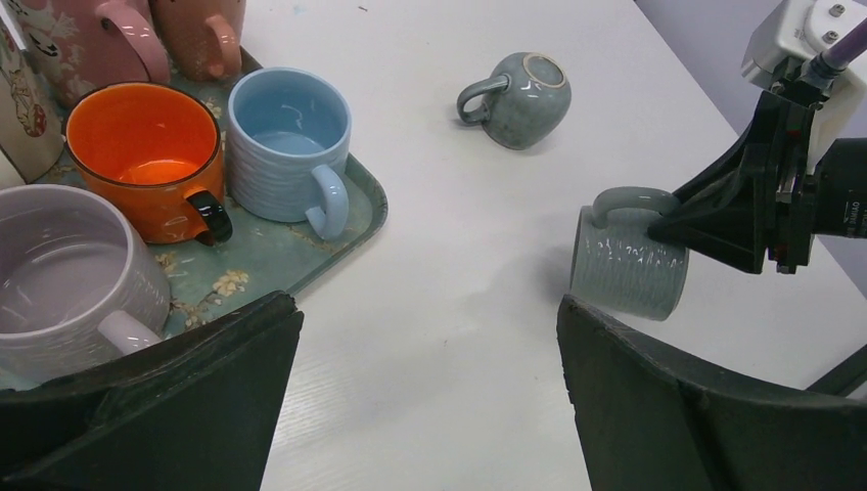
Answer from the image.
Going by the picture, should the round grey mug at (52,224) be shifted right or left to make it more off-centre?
left

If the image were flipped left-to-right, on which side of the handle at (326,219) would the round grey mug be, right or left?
right

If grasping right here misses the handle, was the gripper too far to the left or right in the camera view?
right

